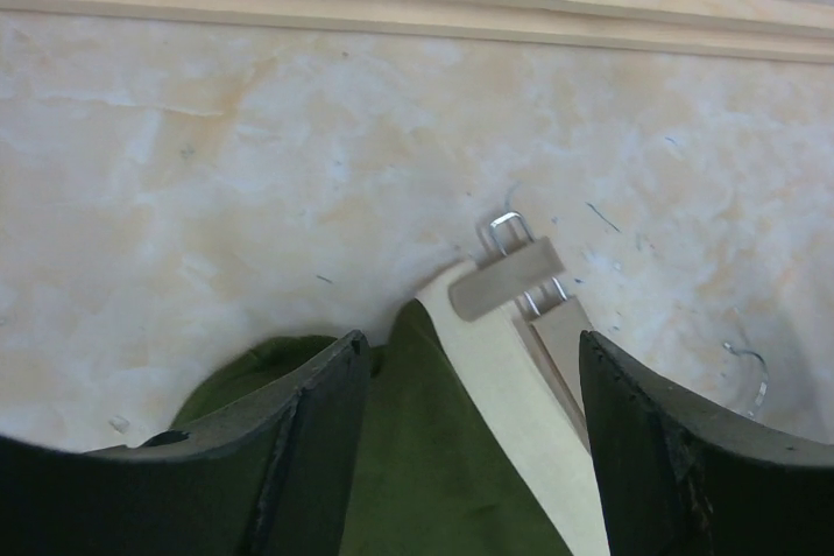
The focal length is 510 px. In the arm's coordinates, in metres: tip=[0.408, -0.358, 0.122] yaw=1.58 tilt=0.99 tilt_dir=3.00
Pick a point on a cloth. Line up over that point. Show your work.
Cloth: at (443, 504)
Where the gripper would land: (429, 341)
Offset right in the picture ≈ 0.010 m
Offset up in the picture ≈ -0.079 m
Picture right, in the arm's axes = (cos(yaw), sin(yaw)) = (cos(1.58), sin(1.58)) = (-0.009, 1.000)
Picture up, in the arm's axes = (-sin(yaw), cos(yaw)) = (-1.000, -0.009)
Move = offset right · picture right + offset up · picture up = 0.010 · (-0.009, 1.000) + (-0.079) · (-1.000, -0.009) = (0.079, 0.011) m
Target = tip + move = (0.408, -0.358) + (0.079, 0.011) = (0.487, -0.347) m
Distance to move = √(0.079² + 0.011²) = 0.080 m
Lined up before moving (within 0.02 m)? 0.080 ≥ 0.02, so no
